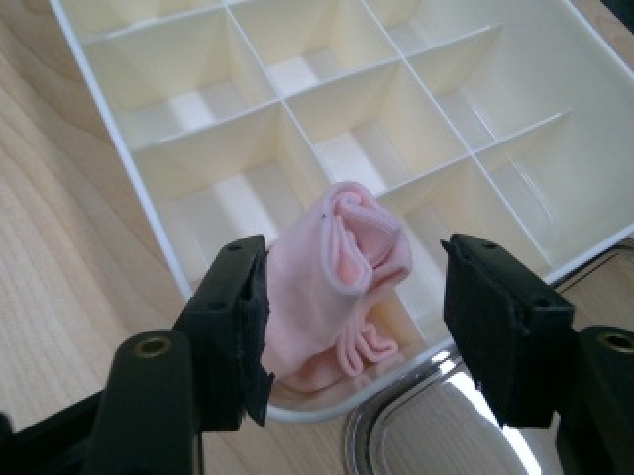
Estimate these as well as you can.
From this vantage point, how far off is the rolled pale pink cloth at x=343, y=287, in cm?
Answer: about 13.5 cm
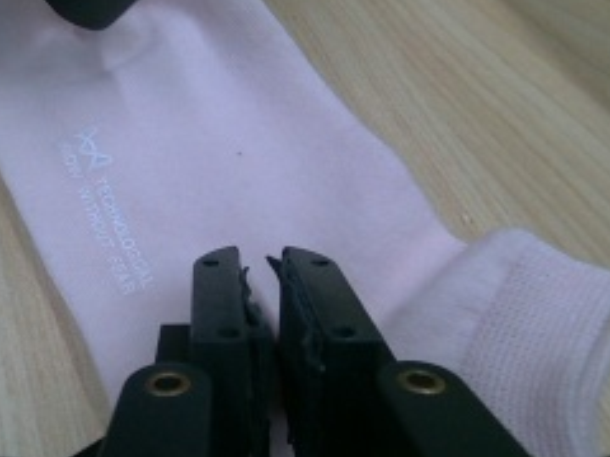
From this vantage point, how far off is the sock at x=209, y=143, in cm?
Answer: about 13.5 cm
